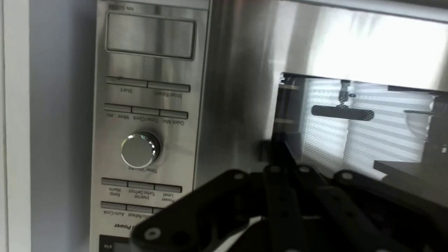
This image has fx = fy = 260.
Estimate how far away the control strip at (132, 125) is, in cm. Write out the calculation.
Real size: about 8.7 cm
Edges: (93, 124), (198, 127)
Apparent size = sqrt((198 - 93)^2 + (127 - 124)^2) = 105 px
Depth = focal length * real size / apparent size = 260 * 8.7 / 105 = 21.5 cm
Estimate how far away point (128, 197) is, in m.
0.222
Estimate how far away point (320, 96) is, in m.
0.214
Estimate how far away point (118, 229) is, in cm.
22.6
